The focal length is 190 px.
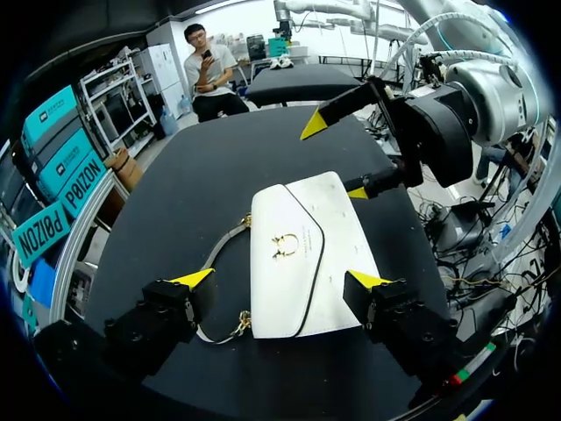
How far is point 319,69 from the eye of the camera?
124.0 centimetres

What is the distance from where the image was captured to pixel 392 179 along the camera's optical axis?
200 mm

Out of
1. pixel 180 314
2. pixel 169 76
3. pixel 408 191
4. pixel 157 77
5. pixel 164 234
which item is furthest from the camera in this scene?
pixel 169 76

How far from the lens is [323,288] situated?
16.0 centimetres

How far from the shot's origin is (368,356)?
5.72 inches

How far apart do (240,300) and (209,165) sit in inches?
13.09

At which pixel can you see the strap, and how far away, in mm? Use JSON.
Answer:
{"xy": [217, 246], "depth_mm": 261}

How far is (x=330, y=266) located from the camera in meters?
0.174

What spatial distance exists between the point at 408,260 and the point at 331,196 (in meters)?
0.149

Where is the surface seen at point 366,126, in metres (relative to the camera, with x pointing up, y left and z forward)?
(0.920, -0.975, 1.782)

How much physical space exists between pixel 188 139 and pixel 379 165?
0.606m

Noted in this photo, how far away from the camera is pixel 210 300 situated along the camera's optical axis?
0.312 ft

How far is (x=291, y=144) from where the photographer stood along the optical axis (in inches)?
17.01

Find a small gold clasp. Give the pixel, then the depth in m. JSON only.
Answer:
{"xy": [285, 246], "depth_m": 0.198}

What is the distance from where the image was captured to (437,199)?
114.4cm

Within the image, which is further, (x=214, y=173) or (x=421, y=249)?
(x=214, y=173)

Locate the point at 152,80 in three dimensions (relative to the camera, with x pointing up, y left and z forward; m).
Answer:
(2.663, 2.657, 2.448)

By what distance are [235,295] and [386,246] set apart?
221 mm

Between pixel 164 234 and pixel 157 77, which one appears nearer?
pixel 164 234

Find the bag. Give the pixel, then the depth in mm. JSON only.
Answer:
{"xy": [302, 220], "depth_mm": 216}
